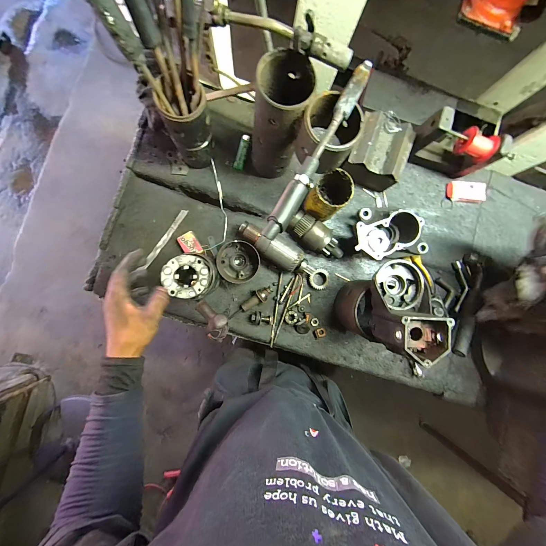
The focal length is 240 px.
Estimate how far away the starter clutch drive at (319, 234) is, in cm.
55.1
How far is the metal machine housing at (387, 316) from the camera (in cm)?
47.2
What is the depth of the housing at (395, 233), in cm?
54.5
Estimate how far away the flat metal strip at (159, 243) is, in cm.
54.5
